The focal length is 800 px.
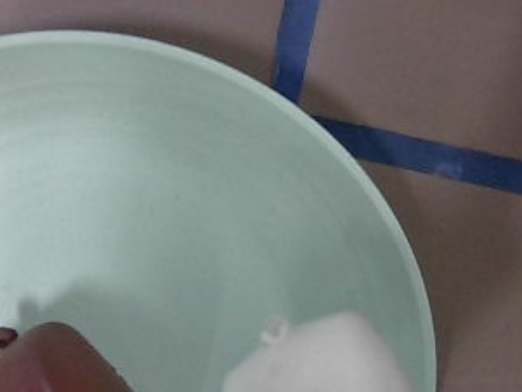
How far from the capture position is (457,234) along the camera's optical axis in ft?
0.811

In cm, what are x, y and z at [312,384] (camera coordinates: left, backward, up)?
(-1.2, -17.7, -4.2)

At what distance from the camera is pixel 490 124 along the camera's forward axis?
0.240m

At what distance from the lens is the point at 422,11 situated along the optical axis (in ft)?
0.765

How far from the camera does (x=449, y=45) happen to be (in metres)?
0.235

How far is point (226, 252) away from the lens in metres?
0.245

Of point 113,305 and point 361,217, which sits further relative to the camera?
point 113,305

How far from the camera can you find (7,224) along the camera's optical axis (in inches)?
9.60

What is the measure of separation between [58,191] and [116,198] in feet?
0.057

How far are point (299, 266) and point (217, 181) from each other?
3.6cm

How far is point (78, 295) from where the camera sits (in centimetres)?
24.9

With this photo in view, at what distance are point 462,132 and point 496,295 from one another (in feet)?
0.176

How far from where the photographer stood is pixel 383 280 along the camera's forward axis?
0.230 metres

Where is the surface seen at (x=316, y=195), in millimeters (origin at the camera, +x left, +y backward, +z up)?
(-16, -230, 0)

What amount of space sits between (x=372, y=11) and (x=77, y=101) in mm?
88

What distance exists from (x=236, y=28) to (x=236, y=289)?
0.256ft

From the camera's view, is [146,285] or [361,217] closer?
[361,217]

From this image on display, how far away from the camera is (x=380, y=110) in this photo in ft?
0.786

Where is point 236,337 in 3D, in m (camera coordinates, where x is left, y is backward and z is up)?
(0.008, -0.251, -0.044)

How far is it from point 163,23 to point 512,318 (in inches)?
5.54
